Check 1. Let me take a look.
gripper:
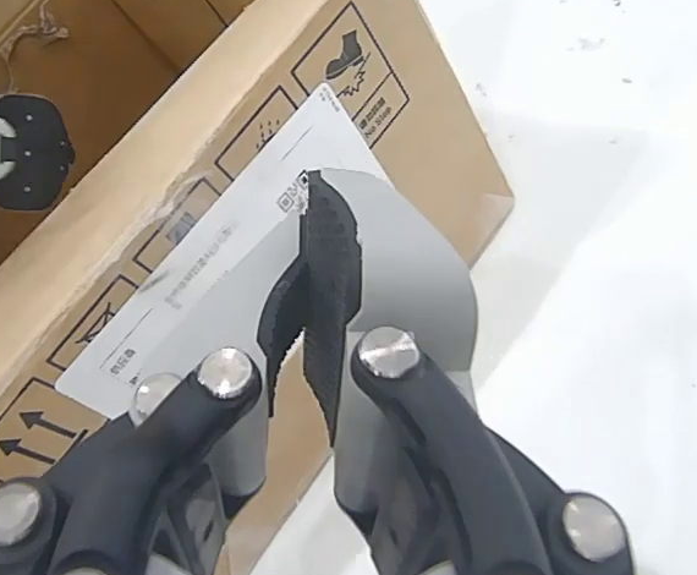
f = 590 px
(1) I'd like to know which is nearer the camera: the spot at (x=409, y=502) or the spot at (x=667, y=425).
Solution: the spot at (x=409, y=502)
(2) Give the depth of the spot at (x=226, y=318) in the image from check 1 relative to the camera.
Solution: about 10.0 centimeters
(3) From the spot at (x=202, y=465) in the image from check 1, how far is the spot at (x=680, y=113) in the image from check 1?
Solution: about 28.7 centimeters
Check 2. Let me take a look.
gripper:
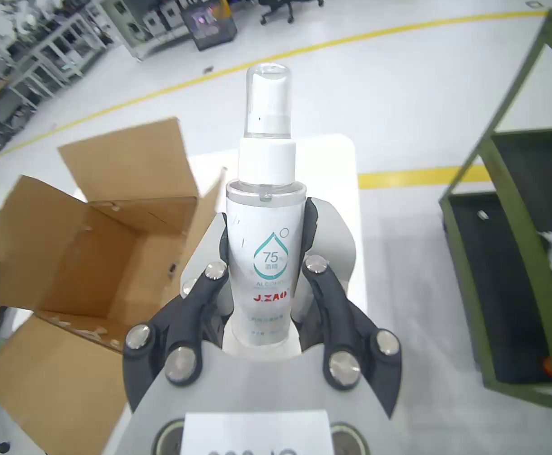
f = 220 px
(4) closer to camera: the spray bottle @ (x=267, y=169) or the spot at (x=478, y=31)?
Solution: the spray bottle @ (x=267, y=169)
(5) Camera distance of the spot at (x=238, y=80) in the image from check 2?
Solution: about 189.1 centimeters
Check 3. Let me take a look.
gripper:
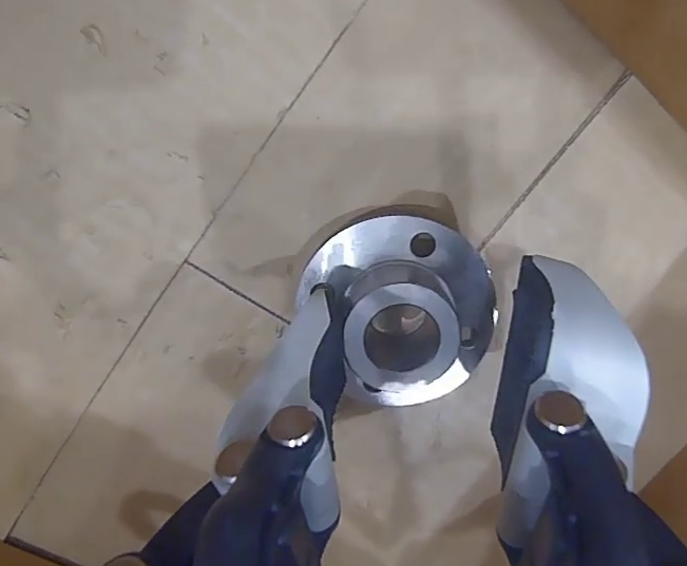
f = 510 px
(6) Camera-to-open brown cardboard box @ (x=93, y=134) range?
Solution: about 13.0 centimeters
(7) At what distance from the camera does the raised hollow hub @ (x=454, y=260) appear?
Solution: about 13.2 centimeters
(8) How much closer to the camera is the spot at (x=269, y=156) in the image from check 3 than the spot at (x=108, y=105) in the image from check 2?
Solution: 237.4 centimeters
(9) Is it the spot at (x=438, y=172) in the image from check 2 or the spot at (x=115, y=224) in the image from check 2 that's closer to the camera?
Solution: the spot at (x=115, y=224) in the image from check 2
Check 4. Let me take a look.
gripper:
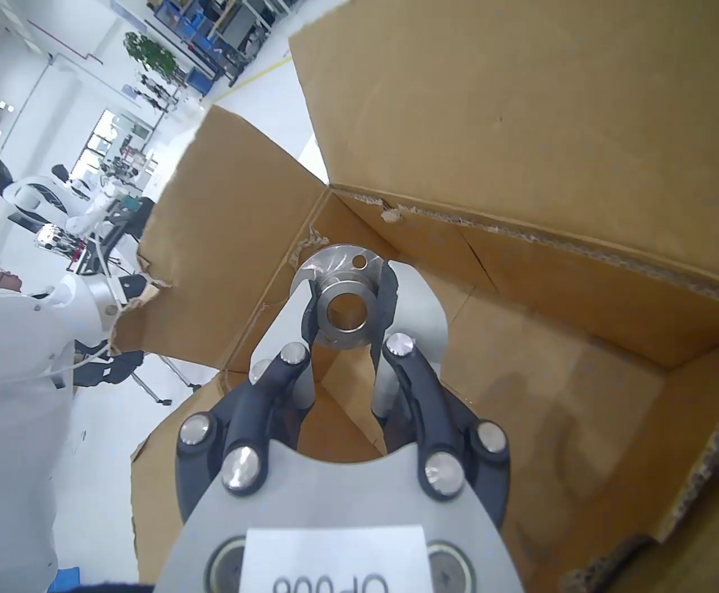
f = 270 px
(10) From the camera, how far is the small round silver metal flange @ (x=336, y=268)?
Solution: about 13.3 centimeters
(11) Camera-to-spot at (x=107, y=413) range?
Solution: about 280.4 centimeters
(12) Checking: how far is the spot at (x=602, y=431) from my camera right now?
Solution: about 19.5 centimeters
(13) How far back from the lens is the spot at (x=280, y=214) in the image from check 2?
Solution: about 9.8 centimeters
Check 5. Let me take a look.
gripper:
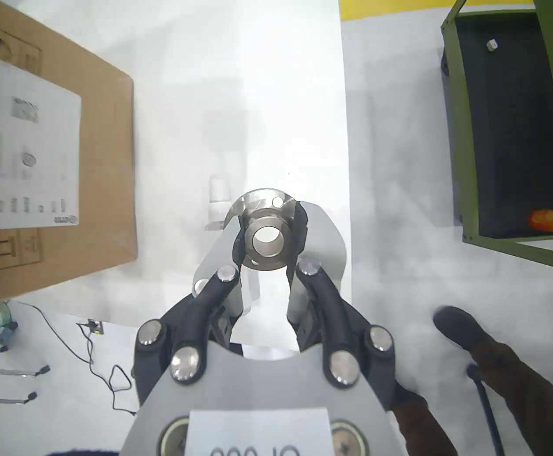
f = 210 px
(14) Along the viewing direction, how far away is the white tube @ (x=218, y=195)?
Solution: about 23.2 centimeters
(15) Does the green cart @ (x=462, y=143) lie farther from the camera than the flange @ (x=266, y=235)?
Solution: yes
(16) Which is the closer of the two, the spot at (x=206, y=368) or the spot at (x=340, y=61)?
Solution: the spot at (x=206, y=368)
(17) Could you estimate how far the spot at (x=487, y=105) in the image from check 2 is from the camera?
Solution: about 112.7 centimeters
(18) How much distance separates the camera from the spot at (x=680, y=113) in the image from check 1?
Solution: about 27.9 centimeters
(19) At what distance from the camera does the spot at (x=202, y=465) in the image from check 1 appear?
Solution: about 8.1 centimeters
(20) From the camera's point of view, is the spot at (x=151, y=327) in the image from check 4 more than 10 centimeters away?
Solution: yes
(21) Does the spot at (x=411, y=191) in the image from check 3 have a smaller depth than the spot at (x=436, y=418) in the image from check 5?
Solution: yes
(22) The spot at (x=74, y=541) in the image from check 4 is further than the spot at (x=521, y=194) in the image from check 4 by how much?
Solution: about 216.1 centimeters
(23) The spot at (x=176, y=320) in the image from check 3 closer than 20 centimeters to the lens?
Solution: yes
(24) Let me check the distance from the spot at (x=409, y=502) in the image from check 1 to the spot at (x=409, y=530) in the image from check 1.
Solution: about 0.4 centimeters
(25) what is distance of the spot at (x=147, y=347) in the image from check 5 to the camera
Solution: about 6.4 centimeters
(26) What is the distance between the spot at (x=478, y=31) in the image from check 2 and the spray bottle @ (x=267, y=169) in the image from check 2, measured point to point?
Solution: about 241.4 centimeters
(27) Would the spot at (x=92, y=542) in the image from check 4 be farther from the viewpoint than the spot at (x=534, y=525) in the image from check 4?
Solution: yes
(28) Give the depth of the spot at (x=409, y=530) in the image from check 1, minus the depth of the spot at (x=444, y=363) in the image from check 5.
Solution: -68.1 centimeters
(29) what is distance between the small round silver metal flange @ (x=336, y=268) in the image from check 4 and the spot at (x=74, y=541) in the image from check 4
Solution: about 424.4 centimeters
